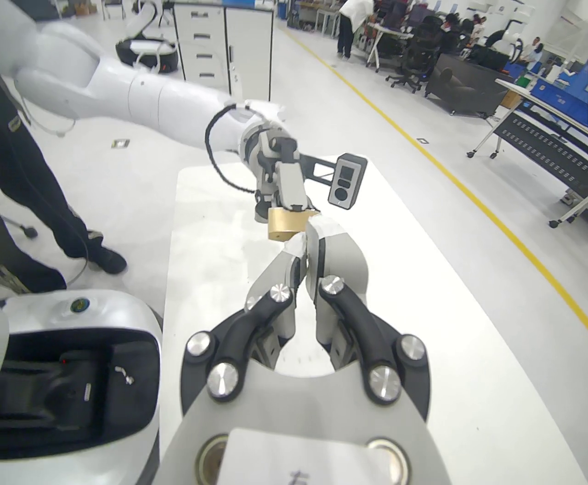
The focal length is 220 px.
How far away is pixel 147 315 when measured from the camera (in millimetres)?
726

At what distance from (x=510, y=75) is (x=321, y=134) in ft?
11.66

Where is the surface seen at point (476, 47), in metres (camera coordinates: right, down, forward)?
(2.735, -2.824, 3.006)

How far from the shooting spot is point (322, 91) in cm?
330.3

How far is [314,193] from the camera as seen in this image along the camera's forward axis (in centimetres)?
59.7

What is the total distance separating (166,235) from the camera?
4.525 feet

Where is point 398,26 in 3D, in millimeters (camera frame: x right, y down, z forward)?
(2116, -4257, 4194)

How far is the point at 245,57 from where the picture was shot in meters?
1.92

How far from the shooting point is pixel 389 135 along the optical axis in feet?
8.71

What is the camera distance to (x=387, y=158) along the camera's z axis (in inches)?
90.41

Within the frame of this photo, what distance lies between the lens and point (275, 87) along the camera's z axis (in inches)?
123.33

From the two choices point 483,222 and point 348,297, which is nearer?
point 348,297

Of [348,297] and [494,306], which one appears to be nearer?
[348,297]

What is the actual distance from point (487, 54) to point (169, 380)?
16.009 feet

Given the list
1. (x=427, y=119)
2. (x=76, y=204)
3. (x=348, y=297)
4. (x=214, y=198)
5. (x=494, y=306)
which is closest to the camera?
(x=348, y=297)

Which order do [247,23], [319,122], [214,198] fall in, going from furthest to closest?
[319,122] > [247,23] > [214,198]

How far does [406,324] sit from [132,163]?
220.8cm

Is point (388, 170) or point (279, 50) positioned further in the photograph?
point (279, 50)

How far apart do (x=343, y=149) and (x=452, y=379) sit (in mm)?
2274

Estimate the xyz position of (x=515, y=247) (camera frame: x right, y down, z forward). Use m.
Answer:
(1.718, 0.115, 1.618)

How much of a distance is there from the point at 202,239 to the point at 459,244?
179.1 centimetres

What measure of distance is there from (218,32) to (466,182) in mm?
2679

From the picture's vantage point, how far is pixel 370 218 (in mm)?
561
